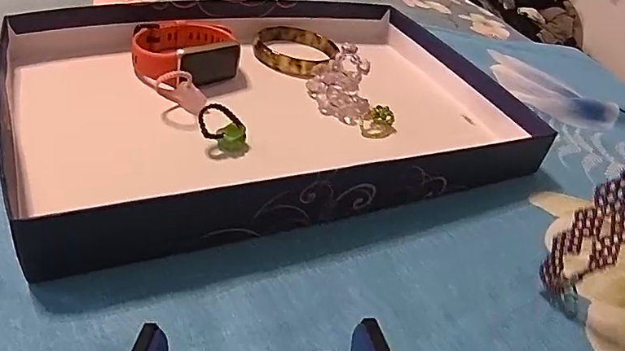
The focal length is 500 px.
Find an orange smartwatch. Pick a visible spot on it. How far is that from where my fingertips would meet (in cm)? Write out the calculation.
Where the fingertips would meet: pixel (258, 337), depth ≈ 13.1 cm
Orange smartwatch: pixel (204, 50), depth ≈ 26.9 cm
Forward = object depth - fingertip depth = 26.9 - 13.1 = 13.8 cm
Right of the fingertips ≈ -3.0 cm
Down from the fingertips ≈ -12.1 cm
Distance = √(forward² + right² + down²) = √(13.8² + (-3.0)² + (-12.1)²) = 18.6 cm
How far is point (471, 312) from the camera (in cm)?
19.5
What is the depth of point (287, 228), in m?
0.211
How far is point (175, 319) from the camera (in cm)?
17.0
